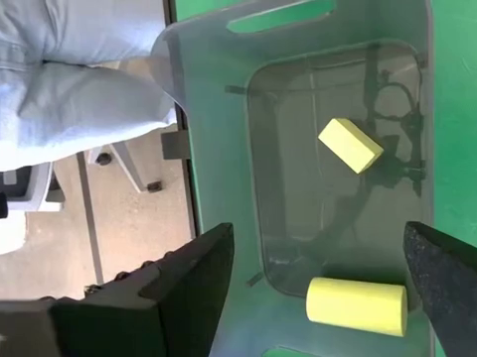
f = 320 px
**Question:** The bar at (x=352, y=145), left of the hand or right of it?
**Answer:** Looks like right.

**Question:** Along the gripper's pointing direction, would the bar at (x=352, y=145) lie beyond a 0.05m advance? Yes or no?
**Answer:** Yes

